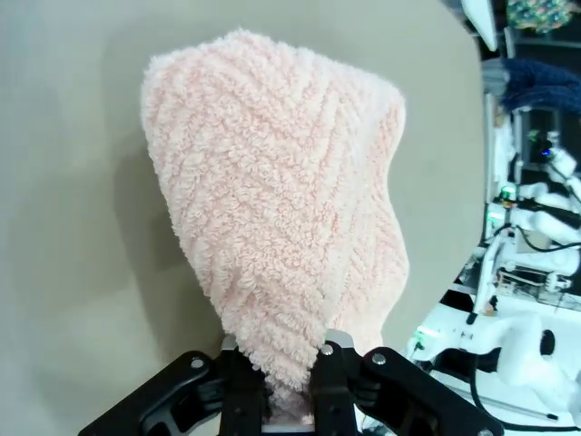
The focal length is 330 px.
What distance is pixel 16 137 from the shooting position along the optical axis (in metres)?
0.106

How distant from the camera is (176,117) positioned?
0.103m

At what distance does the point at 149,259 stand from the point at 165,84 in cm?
10.1

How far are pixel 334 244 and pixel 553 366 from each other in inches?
35.61

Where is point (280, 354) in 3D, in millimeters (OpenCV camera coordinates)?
(-3, 44, 104)

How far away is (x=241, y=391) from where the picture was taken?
9.0 centimetres

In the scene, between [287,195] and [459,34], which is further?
[459,34]

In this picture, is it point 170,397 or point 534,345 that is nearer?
point 170,397

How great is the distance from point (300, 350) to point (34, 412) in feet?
0.513

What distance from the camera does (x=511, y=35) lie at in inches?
114.43

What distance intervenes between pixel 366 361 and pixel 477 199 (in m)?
0.851

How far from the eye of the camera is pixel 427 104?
0.432 m

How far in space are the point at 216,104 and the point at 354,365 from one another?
101 millimetres

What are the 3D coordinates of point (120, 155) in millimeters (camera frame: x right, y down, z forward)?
(-85, -34, 148)

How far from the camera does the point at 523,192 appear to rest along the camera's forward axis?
209.6 centimetres

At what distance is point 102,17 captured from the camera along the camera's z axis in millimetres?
122

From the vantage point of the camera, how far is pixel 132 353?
0.165 m

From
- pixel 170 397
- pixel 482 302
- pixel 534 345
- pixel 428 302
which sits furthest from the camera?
pixel 482 302

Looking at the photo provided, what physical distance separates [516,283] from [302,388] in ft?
16.963

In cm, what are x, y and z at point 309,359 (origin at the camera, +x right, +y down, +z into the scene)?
(0.6, 4.5, 10.4)

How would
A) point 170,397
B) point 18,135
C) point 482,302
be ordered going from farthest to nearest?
point 482,302 > point 18,135 > point 170,397

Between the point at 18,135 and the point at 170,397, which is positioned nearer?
the point at 170,397

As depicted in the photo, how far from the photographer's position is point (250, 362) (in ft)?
0.336
